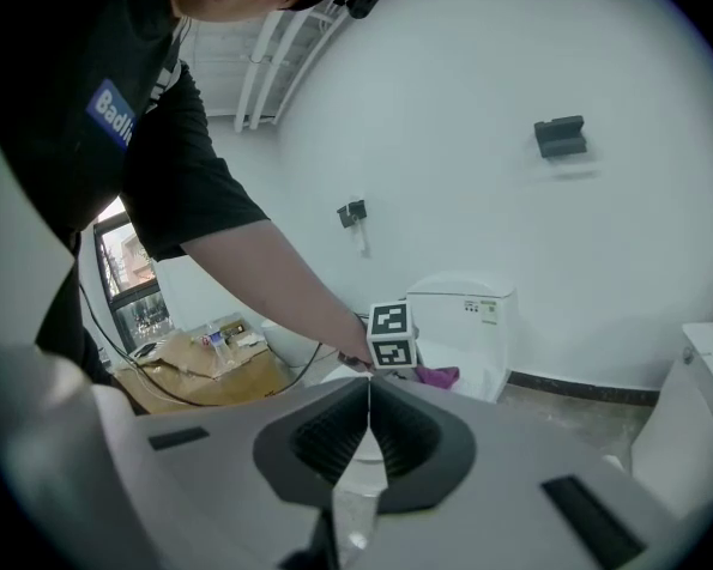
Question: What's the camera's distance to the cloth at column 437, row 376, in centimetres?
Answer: 31.7

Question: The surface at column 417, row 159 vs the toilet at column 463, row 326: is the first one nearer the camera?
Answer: No

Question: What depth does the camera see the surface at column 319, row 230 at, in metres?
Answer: 1.614

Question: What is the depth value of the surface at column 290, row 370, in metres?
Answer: 1.398

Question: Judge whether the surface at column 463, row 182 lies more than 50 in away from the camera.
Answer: No

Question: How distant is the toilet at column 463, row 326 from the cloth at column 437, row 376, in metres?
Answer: 0.297

